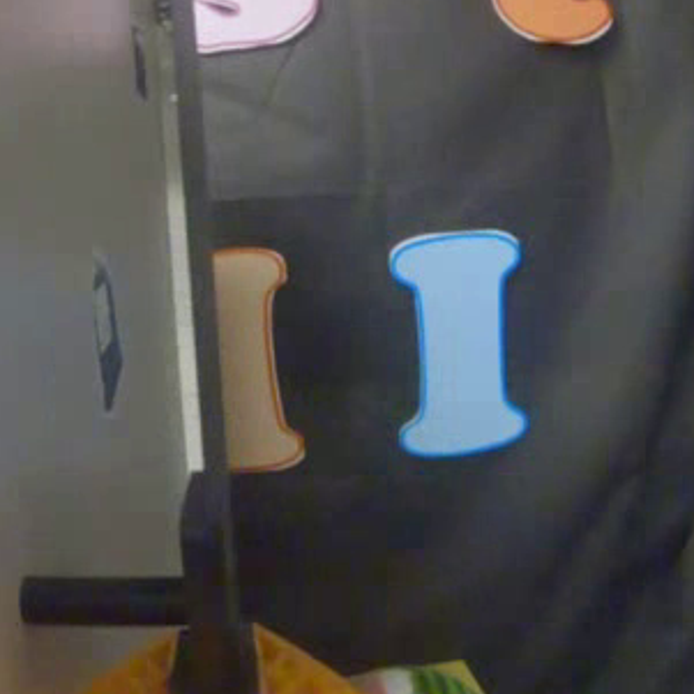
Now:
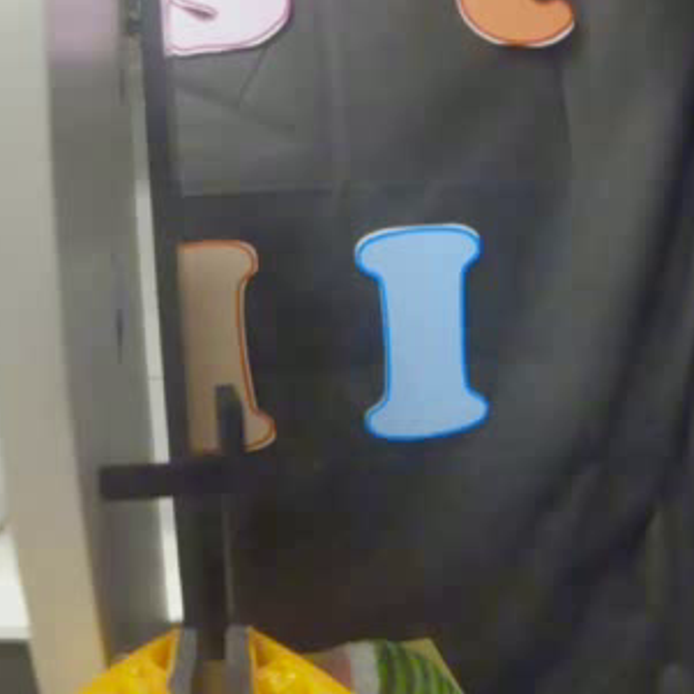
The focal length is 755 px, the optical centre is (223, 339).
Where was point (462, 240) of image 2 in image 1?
[500, 247]
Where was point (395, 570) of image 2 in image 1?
[430, 589]
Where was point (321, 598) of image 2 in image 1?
[355, 617]
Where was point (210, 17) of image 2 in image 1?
[234, 13]
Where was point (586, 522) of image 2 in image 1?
[624, 538]
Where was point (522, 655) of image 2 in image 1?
[558, 674]
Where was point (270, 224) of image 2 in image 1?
[298, 230]
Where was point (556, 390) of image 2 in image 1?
[596, 403]
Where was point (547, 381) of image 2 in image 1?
[587, 393]
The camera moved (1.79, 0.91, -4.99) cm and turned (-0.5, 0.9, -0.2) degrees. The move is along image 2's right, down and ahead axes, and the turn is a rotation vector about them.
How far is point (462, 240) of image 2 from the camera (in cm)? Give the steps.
In image 1: (500, 247)
Lens distortion: too large to triangulate
Depth by eye ≈ 94.8 cm
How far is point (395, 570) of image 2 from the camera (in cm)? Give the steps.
In image 1: (430, 589)
Lens distortion: too large to triangulate
Depth by eye ≈ 104.8 cm
